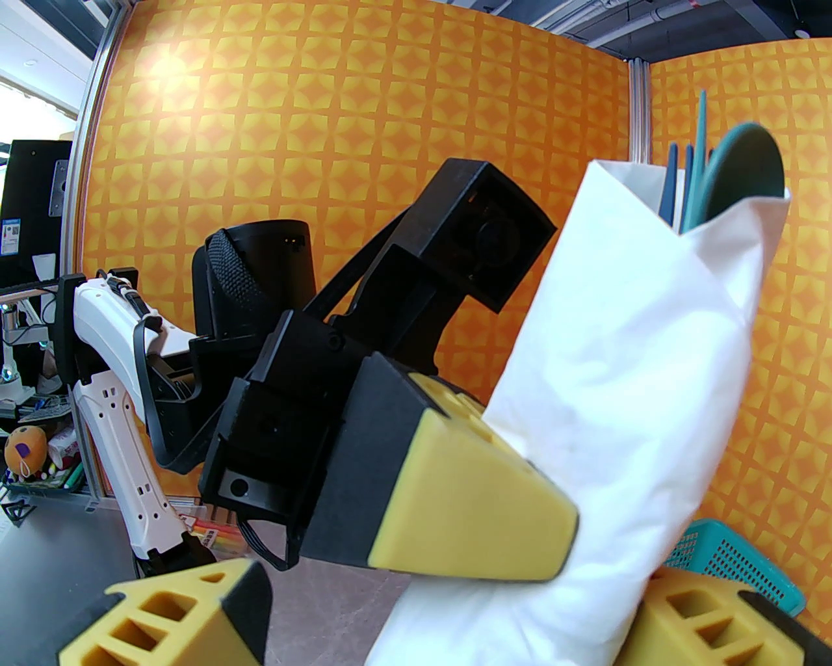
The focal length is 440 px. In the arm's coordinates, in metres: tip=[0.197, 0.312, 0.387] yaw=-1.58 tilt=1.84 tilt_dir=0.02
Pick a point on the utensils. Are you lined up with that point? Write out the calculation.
Utensils: at (741, 170)
Where the gripper would land if lowered straight down: (432, 575)
Offset right in the image ≈ 0.051 m
Offset up in the image ≈ -0.010 m (measured parallel to the ground, though from here the point appears above the landing spot)
Image right, in the arm's axes = (cos(yaw), sin(yaw)) = (cos(-1.58), sin(-1.58)) = (-0.009, -1.000)
Image up, in the arm's axes = (-sin(yaw), cos(yaw)) = (1.000, -0.009)
Move = offset right × image right + offset up × image up = 0.051 × (-0.009, -1.000) + (-0.010) × (1.000, -0.009) = (-0.010, -0.051) m
New position = tip + move = (0.197, 0.312) + (-0.010, -0.051) = (0.187, 0.261) m
Distance to move = √((-0.010)² + (-0.051)²) = 0.052 m
Lined up (within 0.02 m)? 0.052 ≥ 0.02, so no
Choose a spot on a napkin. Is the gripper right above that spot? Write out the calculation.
Napkin: at (625, 389)
Where the gripper would land if lowered straight down: (432, 575)
Offset right in the image ≈ 0.028 m
Offset up in the image ≈ -0.008 m (measured parallel to the ground, though from here the point appears above the landing spot)
Image right, in the arm's axes = (cos(yaw), sin(yaw)) = (cos(-1.58), sin(-1.58)) = (-0.009, -1.000)
Image up, in the arm's axes = (-sin(yaw), cos(yaw)) = (1.000, -0.009)
Move = offset right × image right + offset up × image up = 0.028 × (-0.009, -1.000) + (-0.008) × (1.000, -0.009) = (-0.008, -0.028) m
New position = tip + move = (0.197, 0.312) + (-0.008, -0.028) = (0.189, 0.284) m
Distance to move = √((-0.008)² + (-0.028)²) = 0.029 m
Lined up (within 0.02 m)? 0.029 ≥ 0.02, so no
